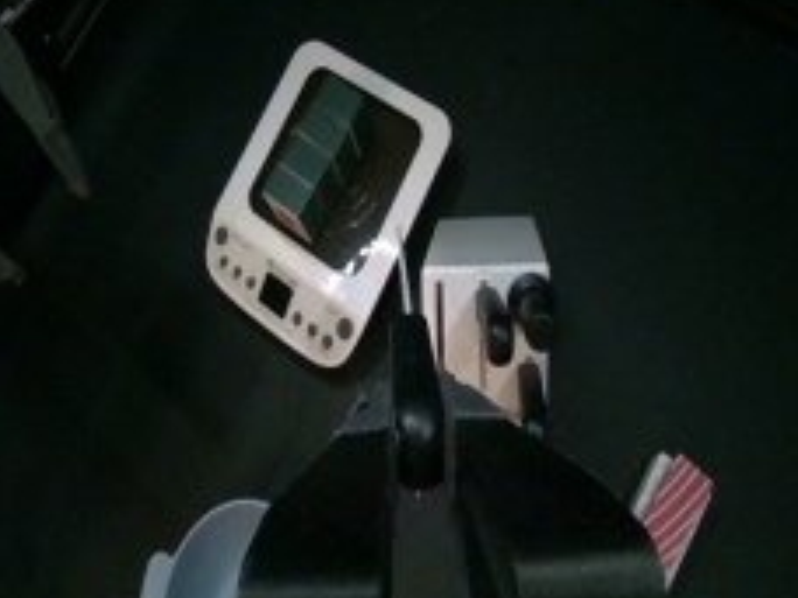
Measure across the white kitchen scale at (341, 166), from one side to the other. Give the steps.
Physical size ~ 12.6 cm
Opposite edges: (240, 164), (397, 243)
Size in pixels = sqrt((397 - 240)**2 + (243 - 164)**2) = 176 px
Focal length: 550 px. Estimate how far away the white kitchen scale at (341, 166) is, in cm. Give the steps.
Depth = focal length * physical size / size in pixels = 550 * 12.6 / 176 = 39.4 cm
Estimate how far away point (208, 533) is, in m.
0.343
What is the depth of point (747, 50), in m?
0.380
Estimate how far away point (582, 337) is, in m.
0.357
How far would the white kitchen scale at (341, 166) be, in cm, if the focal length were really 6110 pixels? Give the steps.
Depth = focal length * physical size / size in pixels = 6110 * 12.6 / 176 = 437.4 cm
